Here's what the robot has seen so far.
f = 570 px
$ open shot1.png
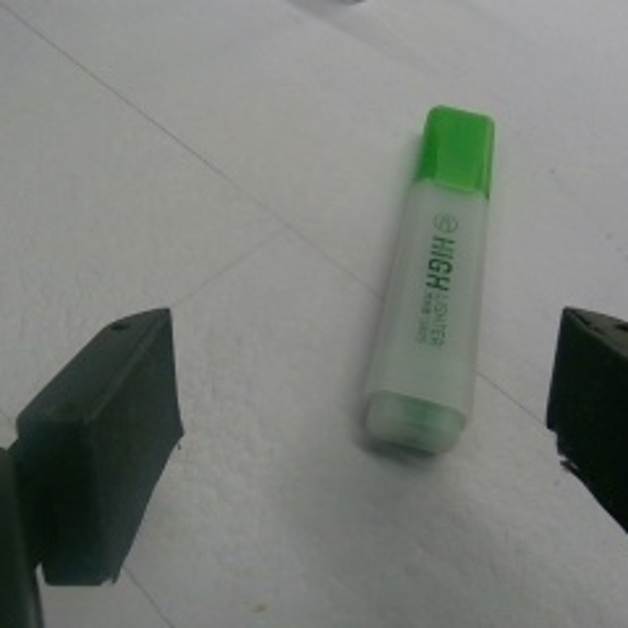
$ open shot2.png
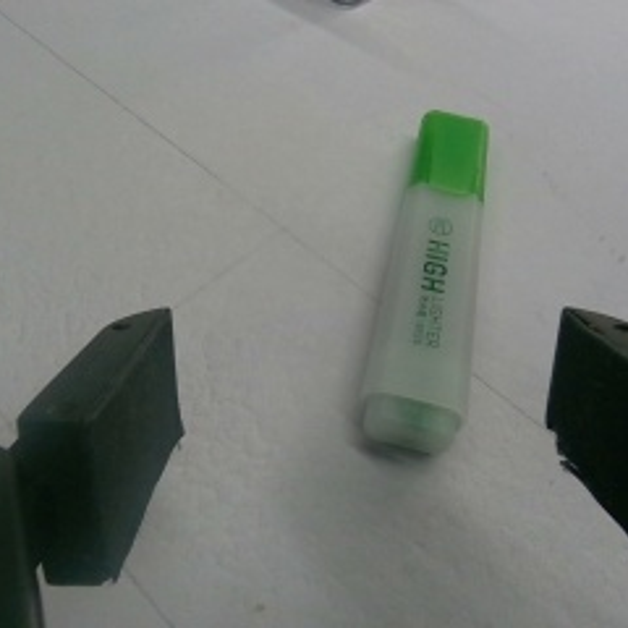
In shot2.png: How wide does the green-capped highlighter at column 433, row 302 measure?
2.5 cm.
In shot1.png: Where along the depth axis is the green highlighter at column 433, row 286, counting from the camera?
14.9 cm.
